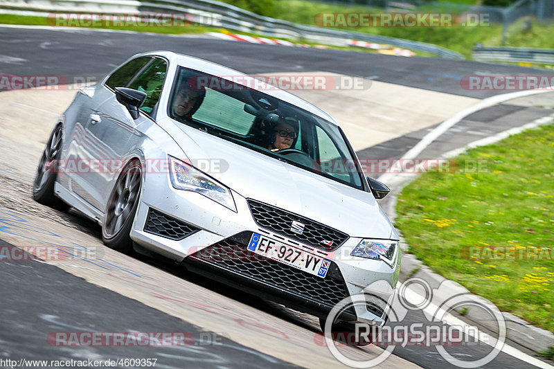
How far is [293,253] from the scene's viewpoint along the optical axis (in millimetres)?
9953

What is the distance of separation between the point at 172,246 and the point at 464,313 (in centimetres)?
471

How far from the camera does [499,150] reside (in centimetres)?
2784

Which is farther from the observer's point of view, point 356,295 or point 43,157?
point 43,157

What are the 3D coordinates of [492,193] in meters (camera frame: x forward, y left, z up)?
(22.47, -3.24, -0.14)

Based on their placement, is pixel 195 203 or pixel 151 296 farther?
pixel 195 203

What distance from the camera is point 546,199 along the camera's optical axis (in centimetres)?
2228

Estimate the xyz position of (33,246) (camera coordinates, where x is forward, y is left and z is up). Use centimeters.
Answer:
(923, 150, -38)

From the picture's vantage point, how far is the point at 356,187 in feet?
41.3

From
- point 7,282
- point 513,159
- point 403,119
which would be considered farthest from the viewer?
point 403,119

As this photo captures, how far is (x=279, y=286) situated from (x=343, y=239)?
2.10 ft

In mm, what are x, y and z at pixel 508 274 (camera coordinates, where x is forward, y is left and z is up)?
(15859, -2457, -955)

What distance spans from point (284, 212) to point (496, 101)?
97.6 feet

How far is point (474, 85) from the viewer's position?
44.2 metres

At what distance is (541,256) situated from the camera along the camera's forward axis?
1723 centimetres

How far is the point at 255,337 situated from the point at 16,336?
205 cm

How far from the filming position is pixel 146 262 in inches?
428

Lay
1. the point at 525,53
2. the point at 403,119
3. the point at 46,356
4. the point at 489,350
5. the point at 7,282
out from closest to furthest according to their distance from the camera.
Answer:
the point at 46,356
the point at 7,282
the point at 489,350
the point at 403,119
the point at 525,53

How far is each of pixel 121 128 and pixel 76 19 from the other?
42093mm

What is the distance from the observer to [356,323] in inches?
418

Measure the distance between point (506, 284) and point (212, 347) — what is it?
863 cm

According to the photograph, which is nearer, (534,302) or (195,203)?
(195,203)

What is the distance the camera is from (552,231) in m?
19.1
